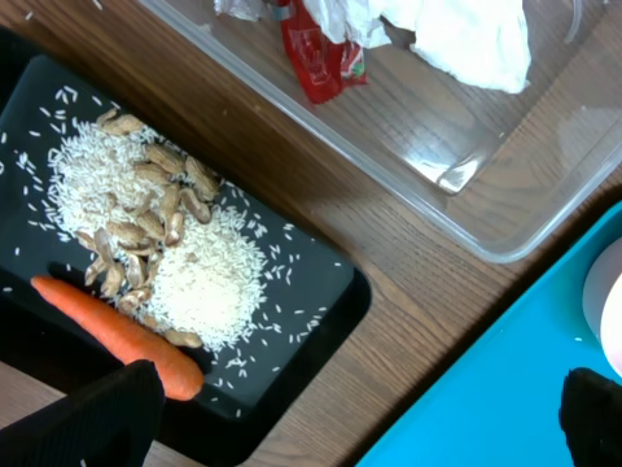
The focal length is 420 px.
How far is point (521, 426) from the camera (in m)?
0.352
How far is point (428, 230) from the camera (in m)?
0.303
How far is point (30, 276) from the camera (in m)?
0.293
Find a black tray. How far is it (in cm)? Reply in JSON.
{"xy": [5, 79], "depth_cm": 25.3}
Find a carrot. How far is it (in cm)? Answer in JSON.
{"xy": [130, 341], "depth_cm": 29.2}
